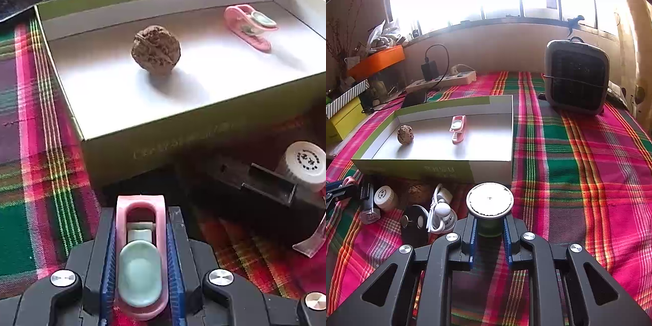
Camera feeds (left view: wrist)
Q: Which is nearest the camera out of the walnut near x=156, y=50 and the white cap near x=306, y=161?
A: The white cap
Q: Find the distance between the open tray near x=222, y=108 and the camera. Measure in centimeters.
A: About 14 centimeters
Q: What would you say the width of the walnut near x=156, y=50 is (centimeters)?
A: About 3 centimeters
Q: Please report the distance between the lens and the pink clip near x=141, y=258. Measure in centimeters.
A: About 10 centimeters
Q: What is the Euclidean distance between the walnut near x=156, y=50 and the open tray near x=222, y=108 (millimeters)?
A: About 68 millimeters
